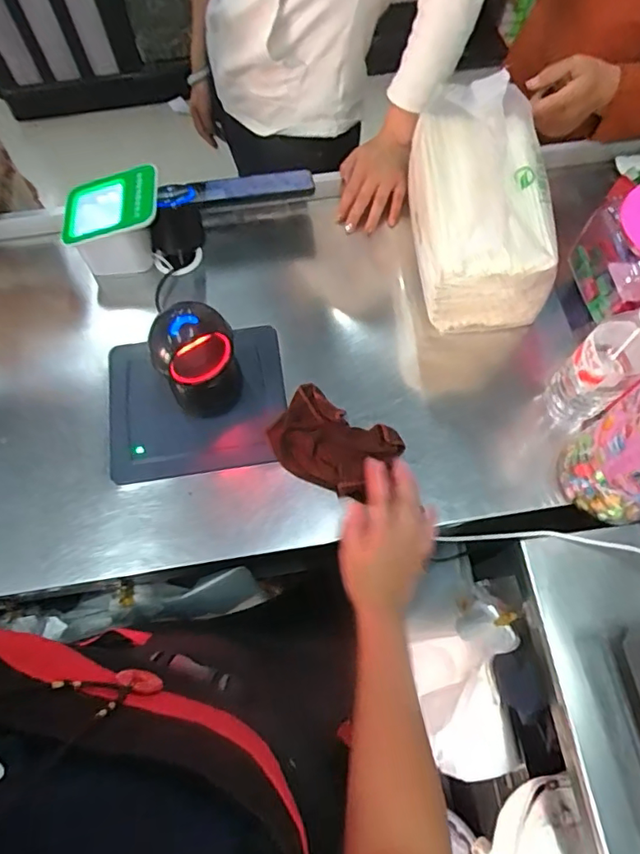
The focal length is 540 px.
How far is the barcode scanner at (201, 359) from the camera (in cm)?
64.4
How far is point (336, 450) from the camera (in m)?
0.654
